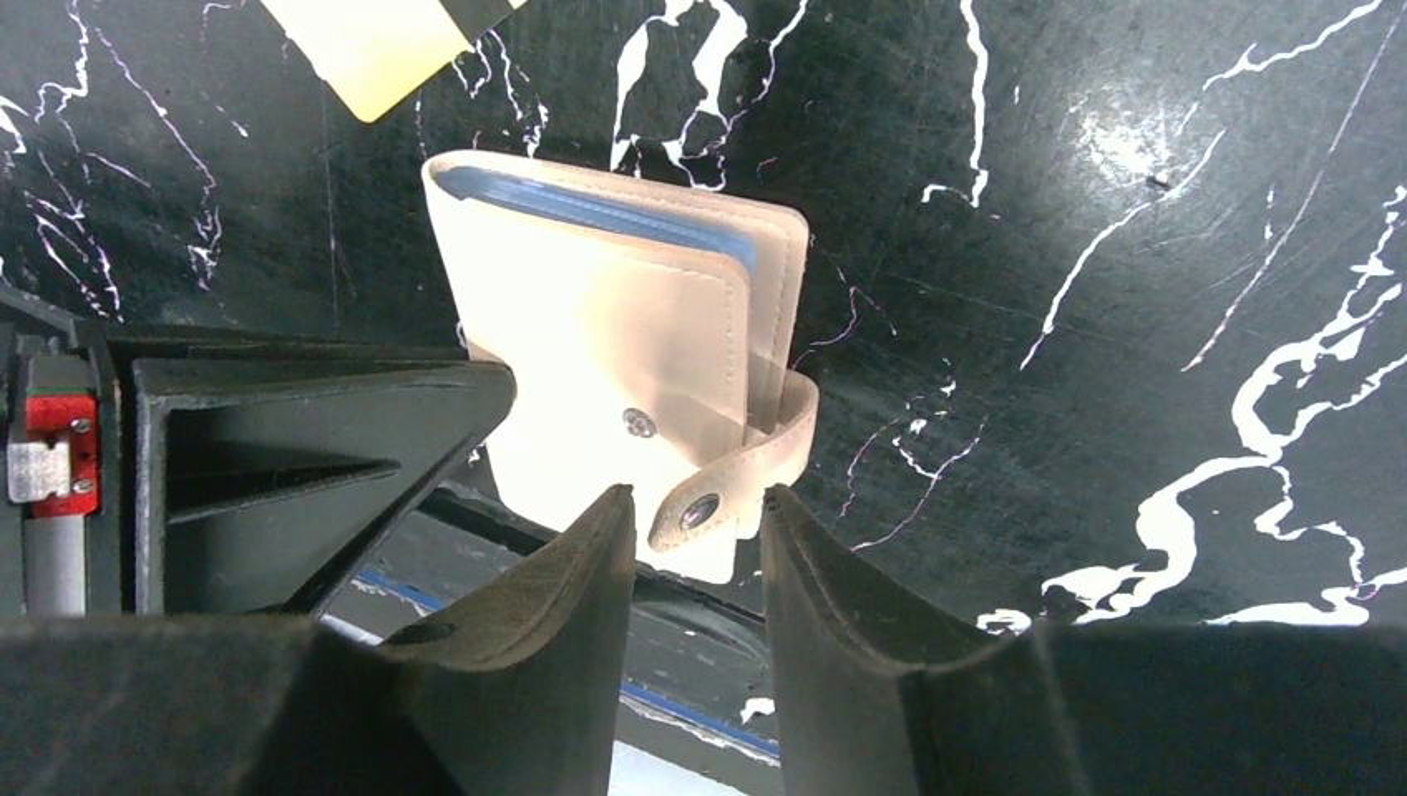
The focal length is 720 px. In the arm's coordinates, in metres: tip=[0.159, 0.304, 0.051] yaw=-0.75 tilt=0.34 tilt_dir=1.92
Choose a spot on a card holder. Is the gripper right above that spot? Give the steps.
Card holder: at (628, 277)
Spot straight below the gripper: (695, 497)
Gap right in the image ≈ -0.022 m
Gap up in the image ≈ 0.034 m
Image right, in the arm's axes = (cos(yaw), sin(yaw)) = (cos(-0.75), sin(-0.75)) = (0.732, -0.682)
Image up, in the arm's axes = (-sin(yaw), cos(yaw)) = (0.682, 0.732)
Move = gap right * image right + gap up * image up = -0.022 * (0.732, -0.682) + 0.034 * (0.682, 0.732) = (0.007, 0.040) m
Goal = tip + move = (0.159, 0.304) + (0.007, 0.040) = (0.166, 0.344) m
Length of the move = sqrt(0.007^2 + 0.040^2) = 0.041 m
Lined up (within 0.02 m)? 0.041 >= 0.02, so no
